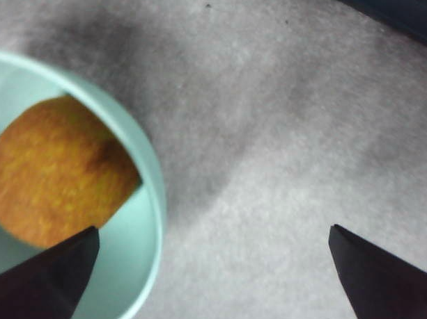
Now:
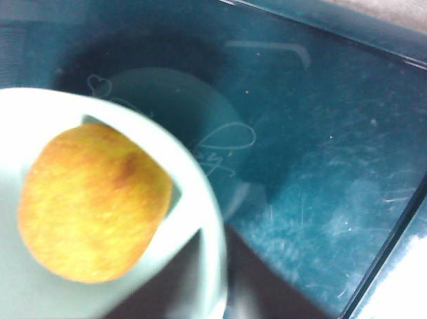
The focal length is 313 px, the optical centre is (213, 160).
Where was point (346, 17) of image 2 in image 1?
out of view
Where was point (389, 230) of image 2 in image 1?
out of view
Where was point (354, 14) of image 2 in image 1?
out of view
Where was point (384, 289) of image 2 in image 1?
out of view
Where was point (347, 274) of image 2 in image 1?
out of view
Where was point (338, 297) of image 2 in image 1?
out of view
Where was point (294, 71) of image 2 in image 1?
out of view
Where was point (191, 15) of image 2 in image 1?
out of view
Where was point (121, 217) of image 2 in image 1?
moved
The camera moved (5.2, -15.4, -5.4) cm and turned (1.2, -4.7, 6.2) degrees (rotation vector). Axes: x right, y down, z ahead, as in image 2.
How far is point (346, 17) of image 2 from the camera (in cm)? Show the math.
Same point in image 1: out of view, so can't triangulate
Estimated depth ≈ 12.0 cm
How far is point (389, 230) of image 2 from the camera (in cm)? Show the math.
Same point in image 1: out of view, so can't triangulate
Estimated depth ≈ 14.6 cm
